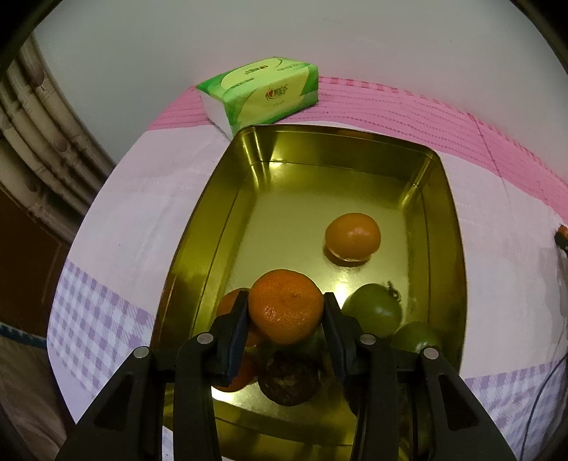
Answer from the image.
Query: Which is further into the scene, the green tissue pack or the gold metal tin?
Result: The green tissue pack
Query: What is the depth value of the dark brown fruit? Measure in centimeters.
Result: Approximately 10.5 centimetres
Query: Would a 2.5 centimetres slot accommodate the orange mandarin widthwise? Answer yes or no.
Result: No
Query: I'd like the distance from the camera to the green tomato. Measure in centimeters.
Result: Approximately 11.3 centimetres
